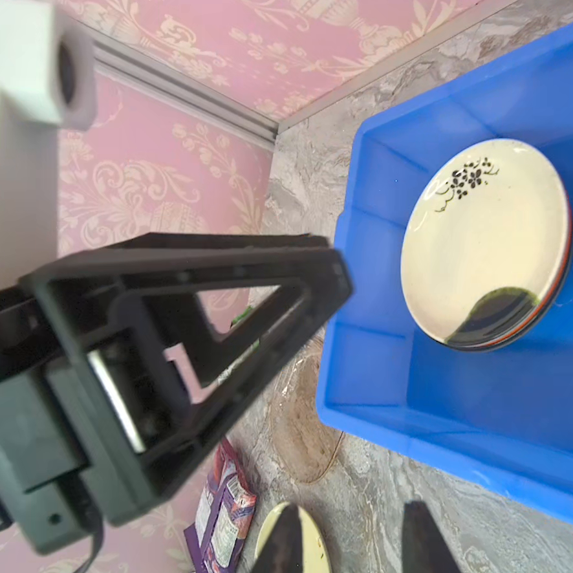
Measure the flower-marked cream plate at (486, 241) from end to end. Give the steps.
Physical size ≈ 14.8 cm
Edges: (462, 348), (512, 139)
Size in pixels = √((512 − 462)² + (348 − 139)²) = 215 px
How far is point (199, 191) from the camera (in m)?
0.745
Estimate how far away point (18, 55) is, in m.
0.123
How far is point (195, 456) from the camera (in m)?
0.124
